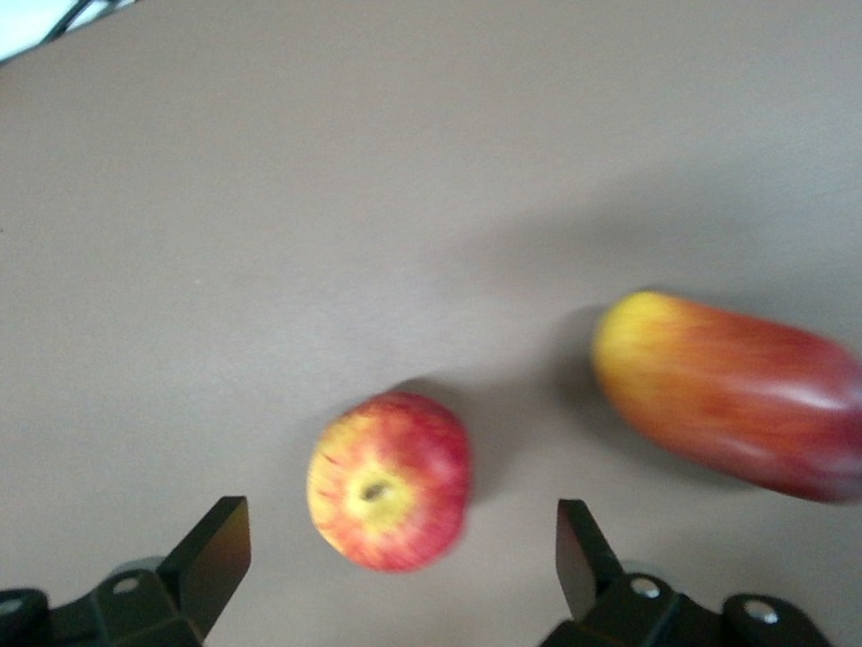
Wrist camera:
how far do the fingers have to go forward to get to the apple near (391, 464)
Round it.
4 centimeters
